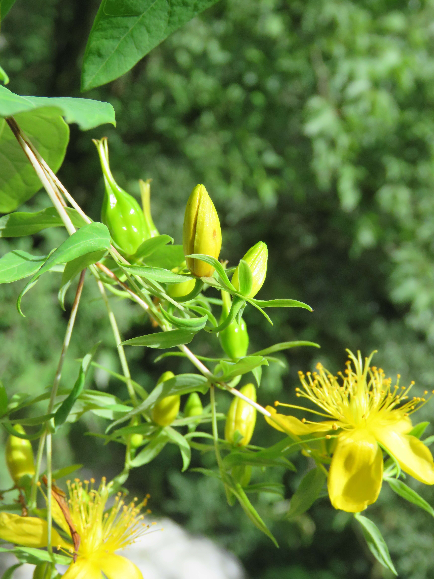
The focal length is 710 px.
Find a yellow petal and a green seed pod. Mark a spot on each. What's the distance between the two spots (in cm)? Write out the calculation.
Yellow petal: at (355, 471), depth ≈ 11.0 cm
Green seed pod: at (121, 210), depth ≈ 11.6 cm
Gap in the image plane ≈ 5.6 cm
Depth gap = 11.6 - 11.0 = 0.6 cm
Distance = √(gap in the image plane² + depth gap²) = √(5.6² + 0.6²) = 5.6 cm
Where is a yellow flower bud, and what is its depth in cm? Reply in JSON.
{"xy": [201, 231], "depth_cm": 10.1}
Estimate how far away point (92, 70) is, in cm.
10.6
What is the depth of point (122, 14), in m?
0.106
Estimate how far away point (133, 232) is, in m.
0.116
